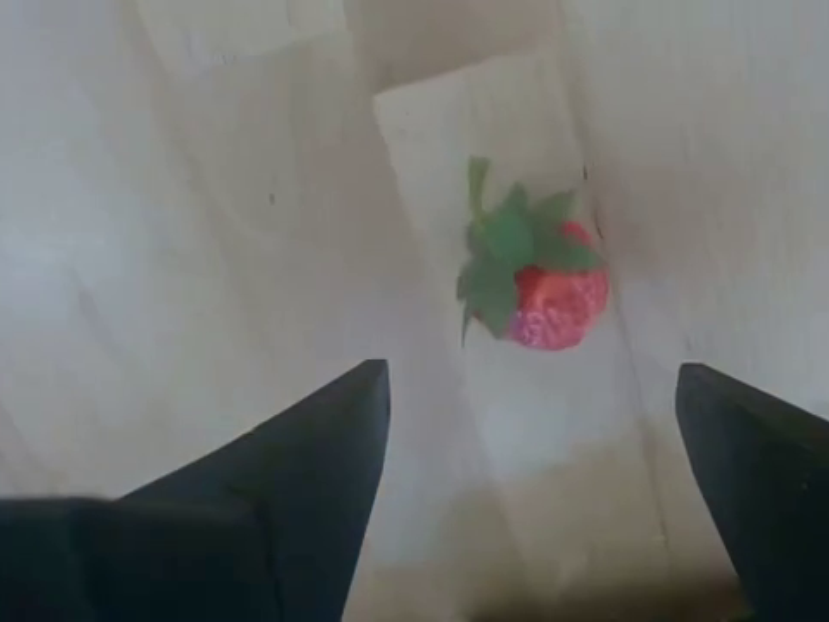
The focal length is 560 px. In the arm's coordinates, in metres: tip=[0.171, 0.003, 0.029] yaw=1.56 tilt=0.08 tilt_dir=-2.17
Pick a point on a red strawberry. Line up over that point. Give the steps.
Red strawberry: pixel (544, 298)
Where the gripper would land: (531, 364)
Gap right in the picture ~ 0.002 m
Gap up in the picture ~ 0.018 m
Picture right, in the arm's axes = (cos(yaw), sin(yaw)) = (cos(1.56), sin(1.56)) = (0.011, 1.000)
Picture up, in the arm's axes = (-sin(yaw), cos(yaw)) = (-1.000, 0.011)
Move = gap right * picture right + gap up * picture up = 0.002 * (0.011, 1.000) + 0.018 * (-1.000, 0.011) = (-0.018, 0.002) m
New position = tip + move = (0.171, 0.003) + (-0.018, 0.002) = (0.153, 0.005) m
Distance to move = sqrt((-0.018)**2 + 0.002**2) = 0.018 m
Already lined up (within 0.02 m)? 0.018 < 0.02, so yes
